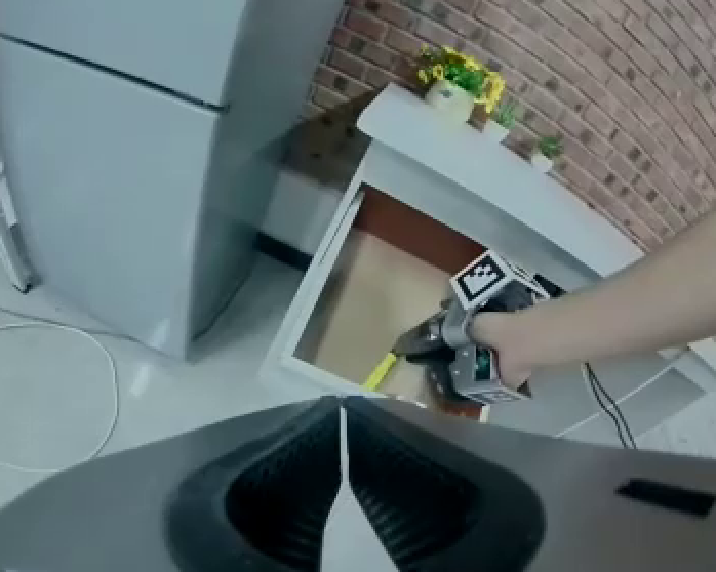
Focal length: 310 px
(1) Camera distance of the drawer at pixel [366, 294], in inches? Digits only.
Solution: 20.6
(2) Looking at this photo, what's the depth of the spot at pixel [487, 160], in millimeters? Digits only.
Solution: 508
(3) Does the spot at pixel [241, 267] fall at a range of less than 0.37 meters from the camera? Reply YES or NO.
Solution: NO
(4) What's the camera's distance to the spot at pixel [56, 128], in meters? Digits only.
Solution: 0.322
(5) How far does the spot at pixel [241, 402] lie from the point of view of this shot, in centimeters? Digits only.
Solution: 80.0
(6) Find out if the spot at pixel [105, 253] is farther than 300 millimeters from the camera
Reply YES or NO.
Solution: YES
